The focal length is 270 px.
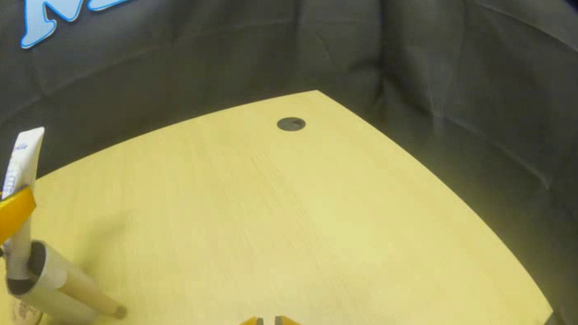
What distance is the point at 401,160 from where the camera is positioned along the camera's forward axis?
1.407ft

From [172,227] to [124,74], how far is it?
18.12 inches

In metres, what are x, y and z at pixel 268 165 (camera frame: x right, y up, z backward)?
(-0.033, -0.006, -0.430)

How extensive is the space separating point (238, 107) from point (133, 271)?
496 millimetres

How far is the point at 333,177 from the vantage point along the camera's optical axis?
39.6 cm

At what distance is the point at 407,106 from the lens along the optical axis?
61.1cm

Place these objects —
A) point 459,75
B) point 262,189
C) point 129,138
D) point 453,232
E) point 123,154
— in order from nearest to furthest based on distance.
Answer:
1. point 453,232
2. point 262,189
3. point 459,75
4. point 123,154
5. point 129,138

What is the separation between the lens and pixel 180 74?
1.916 ft

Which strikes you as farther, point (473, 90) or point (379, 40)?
point (379, 40)

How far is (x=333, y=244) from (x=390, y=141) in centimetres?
28.4

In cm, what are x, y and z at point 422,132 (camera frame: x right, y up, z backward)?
(32.2, 9.6, -57.6)

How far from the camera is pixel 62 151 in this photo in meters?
0.514

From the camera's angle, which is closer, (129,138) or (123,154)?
(123,154)

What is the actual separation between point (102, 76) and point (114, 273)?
51.3cm

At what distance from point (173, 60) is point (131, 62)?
10.3cm

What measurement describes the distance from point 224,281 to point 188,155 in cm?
29.8

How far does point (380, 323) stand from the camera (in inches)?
8.01

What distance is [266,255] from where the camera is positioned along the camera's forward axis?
0.284m

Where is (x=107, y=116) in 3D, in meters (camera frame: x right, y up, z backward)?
(-0.449, 0.156, -0.543)

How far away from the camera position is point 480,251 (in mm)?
265

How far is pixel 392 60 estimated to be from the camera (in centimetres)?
61.0

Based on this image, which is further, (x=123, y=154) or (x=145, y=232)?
(x=123, y=154)

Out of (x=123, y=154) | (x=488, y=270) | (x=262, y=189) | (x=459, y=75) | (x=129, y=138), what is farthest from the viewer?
(x=129, y=138)
